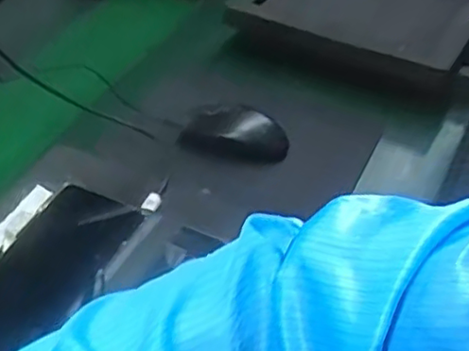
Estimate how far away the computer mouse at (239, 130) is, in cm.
69.5
